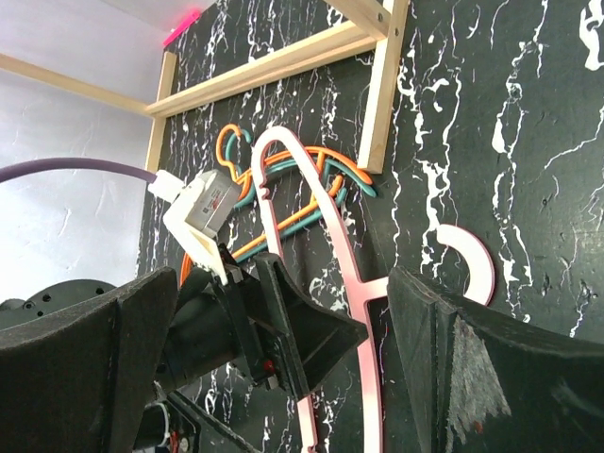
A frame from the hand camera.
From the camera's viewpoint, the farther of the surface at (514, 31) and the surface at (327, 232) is the surface at (327, 232).
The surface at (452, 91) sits 31cm from the camera.
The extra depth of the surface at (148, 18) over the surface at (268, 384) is 57cm.
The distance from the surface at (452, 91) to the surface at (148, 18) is 78cm.
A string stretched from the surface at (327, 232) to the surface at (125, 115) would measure 65cm.
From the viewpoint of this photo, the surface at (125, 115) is 82cm away.
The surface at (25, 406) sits 6cm from the camera.
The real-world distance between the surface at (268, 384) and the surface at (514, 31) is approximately 32cm.
